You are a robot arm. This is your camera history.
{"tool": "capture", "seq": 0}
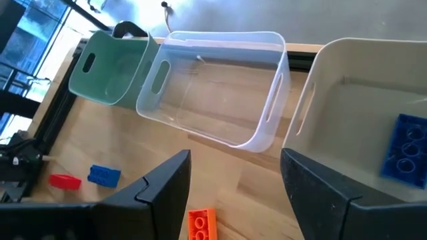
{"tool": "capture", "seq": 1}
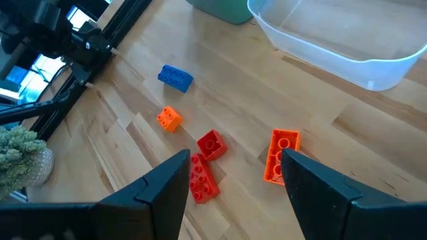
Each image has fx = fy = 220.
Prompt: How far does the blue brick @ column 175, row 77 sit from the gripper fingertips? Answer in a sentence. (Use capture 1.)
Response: The distance from the fingertips to the blue brick @ column 175, row 77 is 30.9 centimeters.

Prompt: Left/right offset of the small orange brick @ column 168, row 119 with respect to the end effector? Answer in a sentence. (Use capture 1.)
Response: Laterally, the small orange brick @ column 168, row 119 lies away from the gripper tips by 9.3 centimeters left.

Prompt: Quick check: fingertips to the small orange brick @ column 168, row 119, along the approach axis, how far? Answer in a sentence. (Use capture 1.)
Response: The forward offset of the small orange brick @ column 168, row 119 from the gripper's fingertips along the tool axis is 24.6 centimeters.

